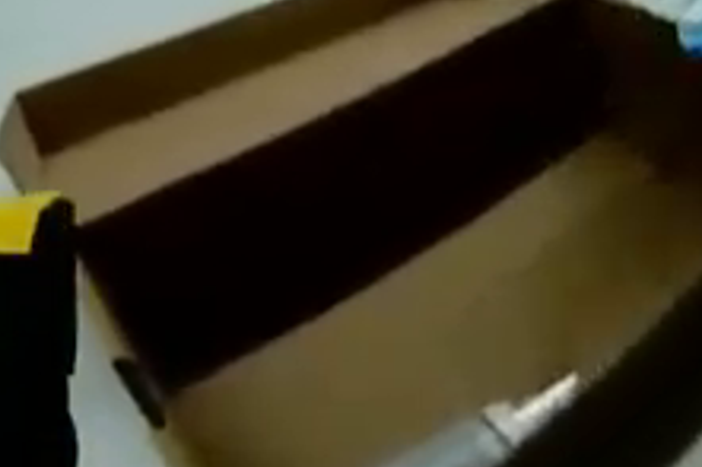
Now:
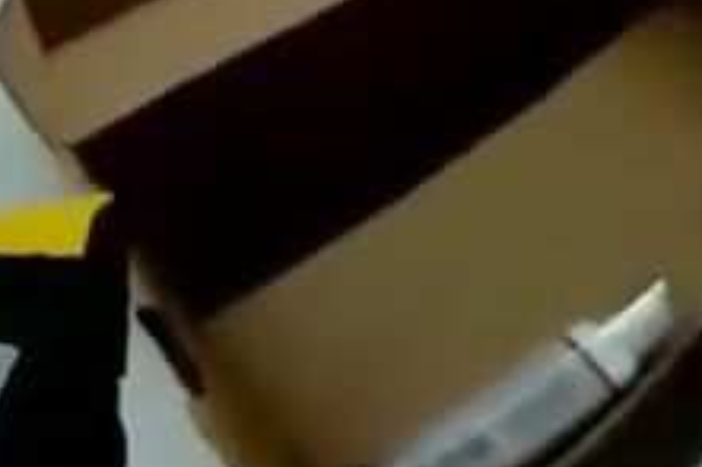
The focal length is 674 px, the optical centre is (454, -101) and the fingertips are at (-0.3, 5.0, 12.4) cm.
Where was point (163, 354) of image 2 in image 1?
[128, 391]
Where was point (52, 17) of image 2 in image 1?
[47, 127]
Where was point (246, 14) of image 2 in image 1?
[222, 132]
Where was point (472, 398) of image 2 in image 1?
[399, 459]
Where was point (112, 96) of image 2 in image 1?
[101, 196]
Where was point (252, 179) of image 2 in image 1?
[221, 273]
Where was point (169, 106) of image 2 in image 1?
[151, 206]
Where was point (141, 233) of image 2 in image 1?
[123, 312]
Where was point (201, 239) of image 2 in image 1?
[176, 323]
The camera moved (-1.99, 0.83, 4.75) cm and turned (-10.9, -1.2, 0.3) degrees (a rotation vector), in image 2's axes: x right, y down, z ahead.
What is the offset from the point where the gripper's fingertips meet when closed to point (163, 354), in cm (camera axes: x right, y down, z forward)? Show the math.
In image 1: (128, 391)
Lens distortion: too large to triangulate
Depth ≈ 13.2 cm
Right of the camera ≈ -7.5 cm
Down from the camera ≈ 11.7 cm
Offset = (right, down, depth) - fingertips = (-7.5, 11.7, 13.2) - (-0.3, 5.0, 12.4) = (-7.2, 6.7, 0.8) cm
Would the fingertips close on that exact spot? no
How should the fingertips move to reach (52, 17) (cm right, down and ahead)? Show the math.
In image 1: (47, 127)
Lens distortion: too large to triangulate
Depth ≈ 29.3 cm
Right of the camera ≈ -20.3 cm
Down from the camera ≈ 6.0 cm
Offset = (right, down, depth) - fingertips = (-20.3, 6.0, 29.3) - (-0.3, 5.0, 12.4) = (-20.0, 1.0, 16.9) cm
Would the fingertips close on that exact spot? no
